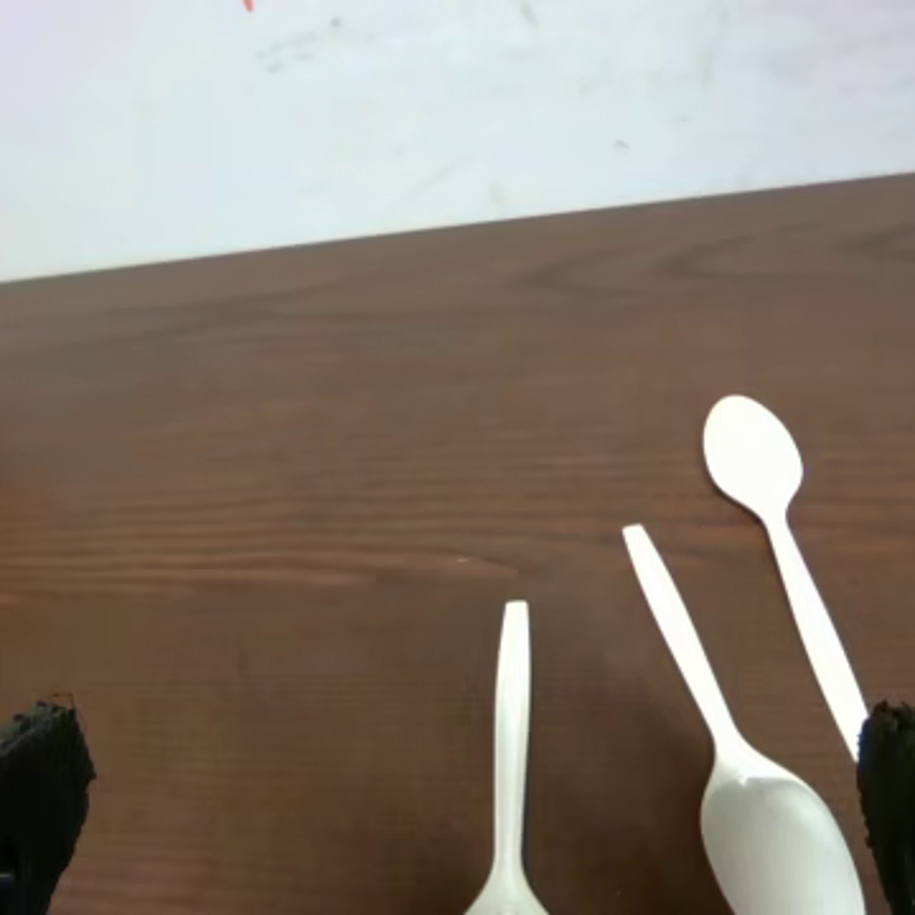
Question: Of the two upright gridlines in a rule-of-thirds overlay, which one, left or right, is more distant from the white handle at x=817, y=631?
A) left
B) right
Answer: A) left

Question: In a per-half count of items, which half's total, left or right, does the white handle add to?
A) right
B) left
Answer: A) right

